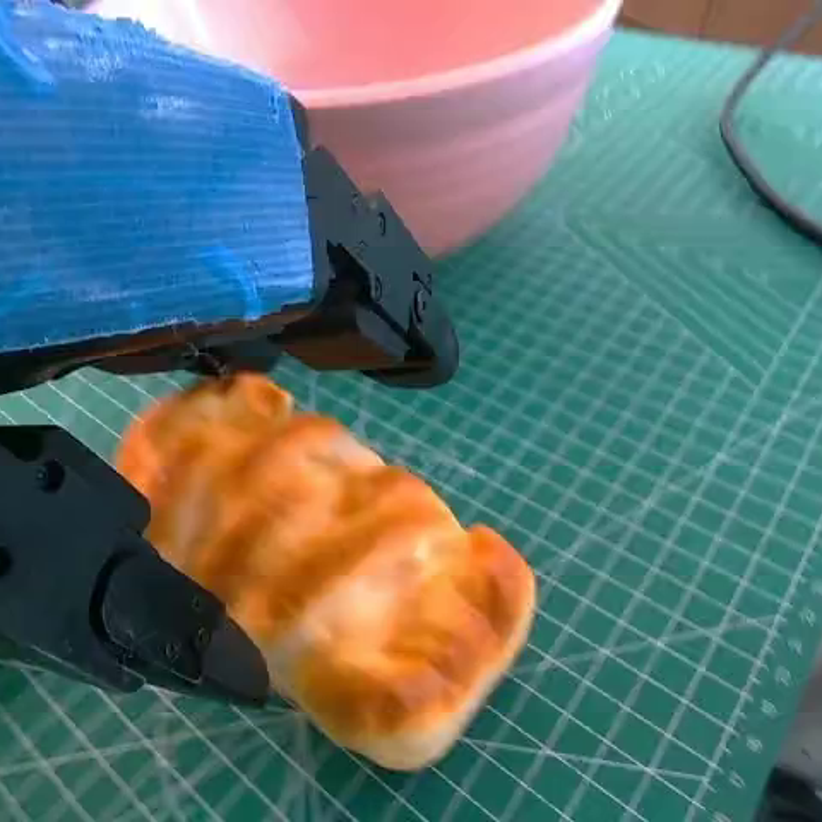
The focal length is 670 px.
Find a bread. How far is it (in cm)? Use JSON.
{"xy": [387, 615], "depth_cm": 12.9}
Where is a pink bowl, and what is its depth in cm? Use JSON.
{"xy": [446, 101], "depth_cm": 17.3}
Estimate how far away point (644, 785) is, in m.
0.140
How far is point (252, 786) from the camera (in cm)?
14.7
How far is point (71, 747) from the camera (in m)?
0.157
